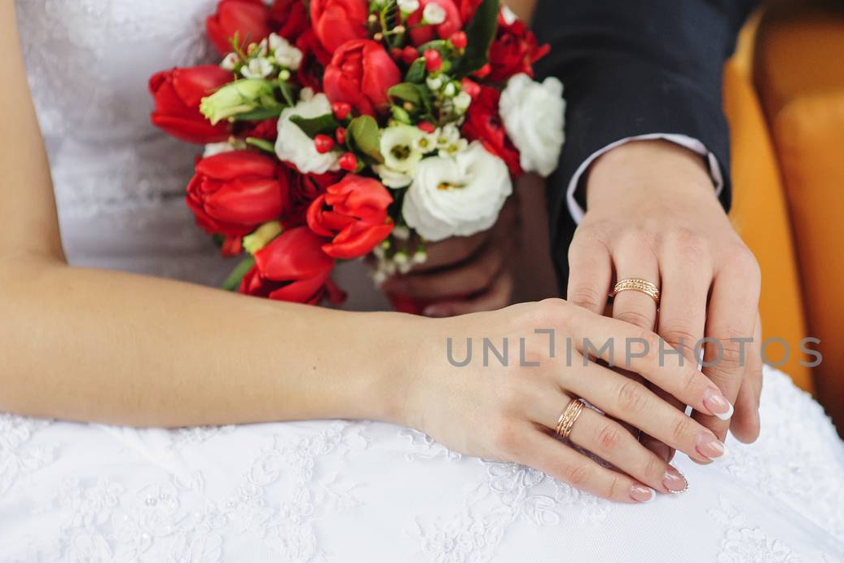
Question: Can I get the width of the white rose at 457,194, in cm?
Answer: roughly 6.0 cm

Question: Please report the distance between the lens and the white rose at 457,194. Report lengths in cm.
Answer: I'd estimate 73.3 cm.

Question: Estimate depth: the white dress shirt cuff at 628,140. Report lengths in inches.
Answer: Approximately 30.7 in.

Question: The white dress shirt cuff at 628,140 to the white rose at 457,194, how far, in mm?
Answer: I'd say 106 mm.

